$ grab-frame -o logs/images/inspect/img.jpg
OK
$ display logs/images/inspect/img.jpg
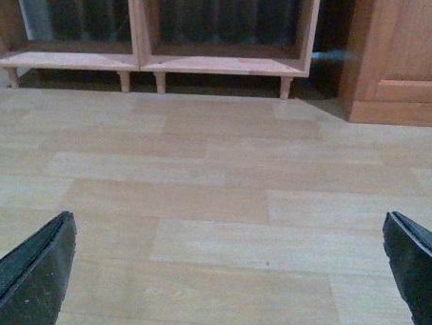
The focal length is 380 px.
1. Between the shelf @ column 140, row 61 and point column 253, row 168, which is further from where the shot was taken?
shelf @ column 140, row 61
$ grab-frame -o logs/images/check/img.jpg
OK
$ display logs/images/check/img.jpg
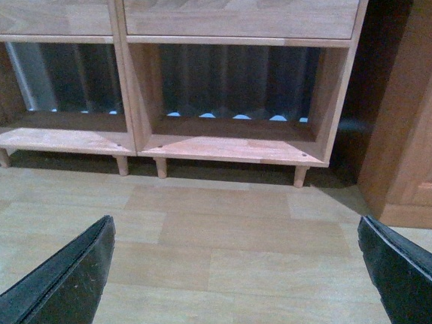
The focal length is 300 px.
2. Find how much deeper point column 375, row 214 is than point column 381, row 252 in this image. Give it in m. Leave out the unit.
0.76
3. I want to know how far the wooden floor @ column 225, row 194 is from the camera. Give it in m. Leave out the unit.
0.94
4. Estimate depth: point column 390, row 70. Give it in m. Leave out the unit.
0.76
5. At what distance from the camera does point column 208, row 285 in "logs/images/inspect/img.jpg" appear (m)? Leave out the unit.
0.71
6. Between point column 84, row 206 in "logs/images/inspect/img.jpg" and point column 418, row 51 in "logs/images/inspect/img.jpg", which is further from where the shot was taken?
point column 418, row 51 in "logs/images/inspect/img.jpg"
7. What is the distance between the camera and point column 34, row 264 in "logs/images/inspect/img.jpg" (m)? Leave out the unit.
0.08
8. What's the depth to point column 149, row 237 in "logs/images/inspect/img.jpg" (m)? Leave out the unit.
0.80
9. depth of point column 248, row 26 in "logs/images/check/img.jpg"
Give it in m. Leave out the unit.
0.71
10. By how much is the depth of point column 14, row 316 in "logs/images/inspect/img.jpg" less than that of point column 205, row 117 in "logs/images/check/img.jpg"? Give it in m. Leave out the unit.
1.14
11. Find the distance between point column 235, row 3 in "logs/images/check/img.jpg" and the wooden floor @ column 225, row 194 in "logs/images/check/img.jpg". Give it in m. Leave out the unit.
0.53
